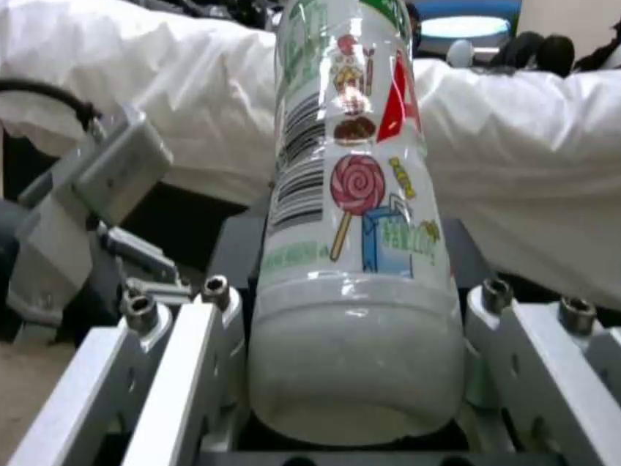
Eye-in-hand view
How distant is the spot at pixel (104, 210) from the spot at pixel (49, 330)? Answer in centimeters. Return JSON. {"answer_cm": 4.7}
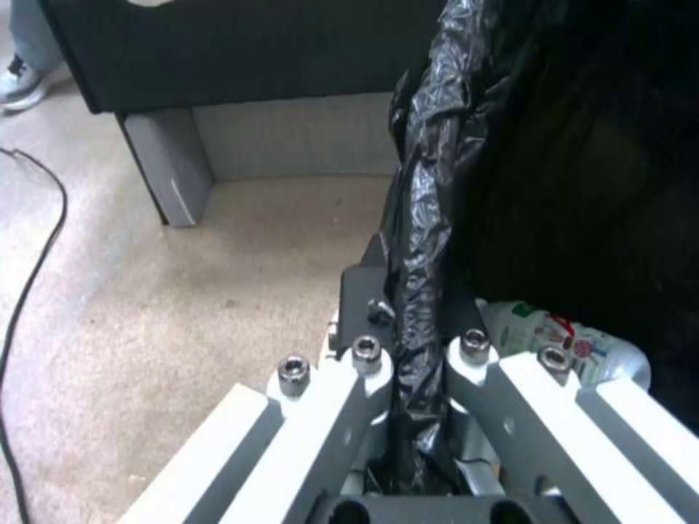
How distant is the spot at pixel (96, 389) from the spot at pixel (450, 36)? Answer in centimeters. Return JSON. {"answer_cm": 57.0}
